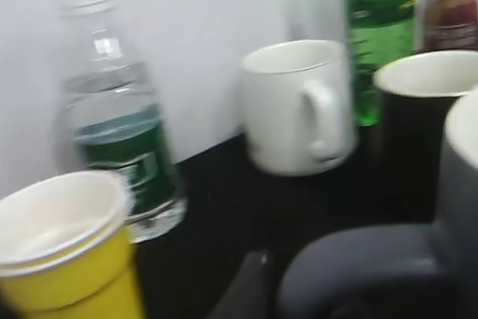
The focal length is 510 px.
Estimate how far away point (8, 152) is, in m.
0.362
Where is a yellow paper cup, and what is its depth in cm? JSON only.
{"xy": [79, 298], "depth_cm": 22.5}
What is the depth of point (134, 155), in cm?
32.4
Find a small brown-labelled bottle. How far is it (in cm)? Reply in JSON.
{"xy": [451, 17], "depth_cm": 47.0}
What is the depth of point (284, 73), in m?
0.364
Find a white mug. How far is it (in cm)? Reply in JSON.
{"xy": [295, 91], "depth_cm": 36.8}
